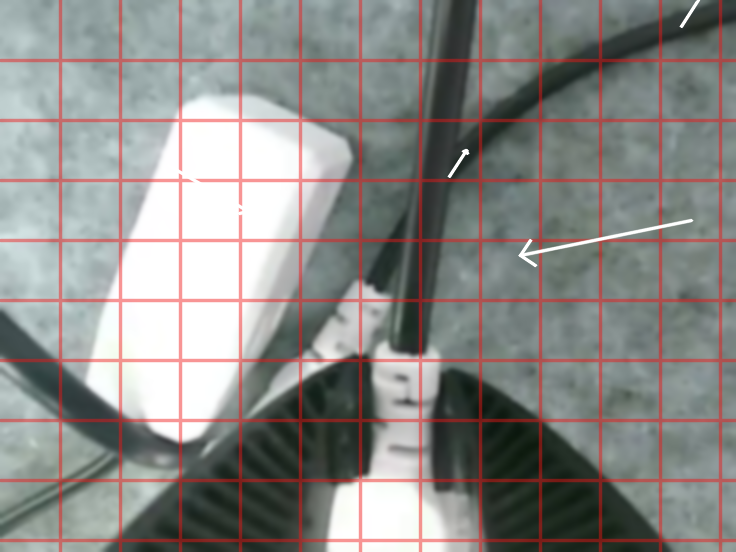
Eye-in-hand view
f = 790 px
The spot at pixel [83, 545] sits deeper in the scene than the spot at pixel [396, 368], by 0.05 metres.
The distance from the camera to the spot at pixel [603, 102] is 0.13 metres.
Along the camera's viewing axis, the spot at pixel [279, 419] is 0.11 metres out.
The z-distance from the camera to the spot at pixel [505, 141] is 0.13 metres.
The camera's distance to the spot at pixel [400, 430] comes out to 0.12 metres.
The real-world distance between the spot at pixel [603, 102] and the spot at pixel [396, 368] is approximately 0.05 metres.
